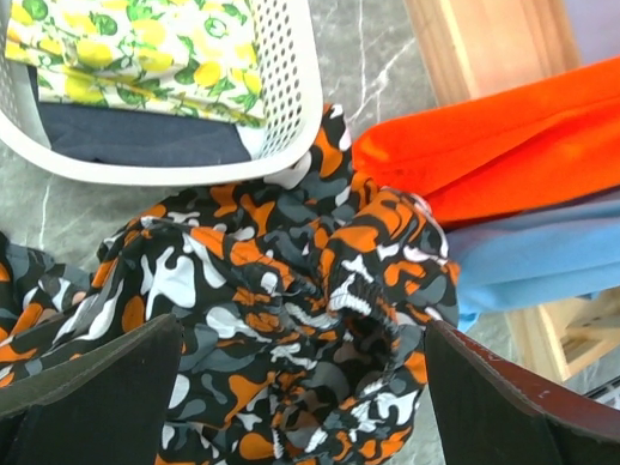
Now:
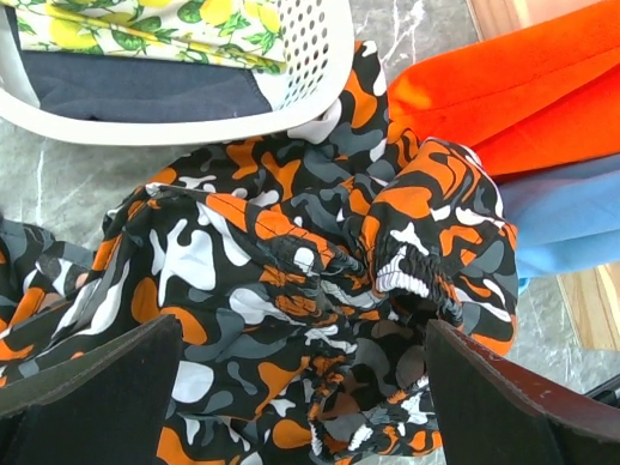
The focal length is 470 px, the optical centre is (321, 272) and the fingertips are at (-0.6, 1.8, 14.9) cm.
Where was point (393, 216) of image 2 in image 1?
[345, 249]
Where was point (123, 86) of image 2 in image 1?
[124, 134]
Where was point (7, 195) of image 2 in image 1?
[15, 223]
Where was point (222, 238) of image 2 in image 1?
[202, 264]
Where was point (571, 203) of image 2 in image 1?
[504, 250]
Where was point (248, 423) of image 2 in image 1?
[218, 432]
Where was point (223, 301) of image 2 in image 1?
[201, 318]
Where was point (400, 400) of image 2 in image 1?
[350, 407]
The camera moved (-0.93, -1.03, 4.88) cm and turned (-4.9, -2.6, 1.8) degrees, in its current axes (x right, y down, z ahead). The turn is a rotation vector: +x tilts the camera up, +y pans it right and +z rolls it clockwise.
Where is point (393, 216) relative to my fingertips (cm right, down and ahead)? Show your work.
Match in image 1: (345, 249)
Lens distortion: small
With the camera's turn undone = (345, 249) rotated by (4.9, 2.6, -1.8) degrees = (365, 207)
Parallax in x = 365 - 393 = -28 px
Pixels from centre = 365 - 321 = 44 px
Depth = (focal length · move right - pixels from centre · move ahead) / parallax = (470 · (-0.93) - 44 · 4.88) / (-28) = (-437.1 - 214.72) / (-28) = -651.82 / (-28) = 23.3 cm
Right of the camera = (x - centre x) · depth / focal length = (393 - 321) · 23.3 / 470 = 3.6 cm
Down from the camera = (y - centre y) · depth / focal length = (216 - 272) · 23.3 / 470 = -2.8 cm
Offset = (right, down, depth) - fingertips = (3.6, -2.8, 23.3) - (-0.6, 1.8, 14.9) = (4.2, -4.6, 8.4) cm
Would closing now pinch that exact spot? no
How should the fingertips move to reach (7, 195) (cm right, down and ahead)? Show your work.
Match in image 1: (15, 223)
Lens distortion: small
With the camera's turn undone = (15, 223) rotated by (4.9, 2.6, -1.8) degrees = (39, 193)
Parallax in x = 39 - 7 = 32 px
Pixels from centre = 39 - 321 = -282 px
Depth = (focal length · move right - pixels from centre · move ahead) / parallax = (470 · (-0.93) - (-282) · 4.88) / 32 = (-437.1 - (-1376.16)) / 32 = 939.06 / 32 = 29.3 cm
Right of the camera ≈ -19.9 cm
Down from the camera ≈ -4.9 cm
Offset = (right, down, depth) - fingertips = (-19.9, -4.9, 29.3) - (-0.6, 1.8, 14.9) = (-19.3, -6.7, 14.4) cm
Would closing now pinch that exact spot? no
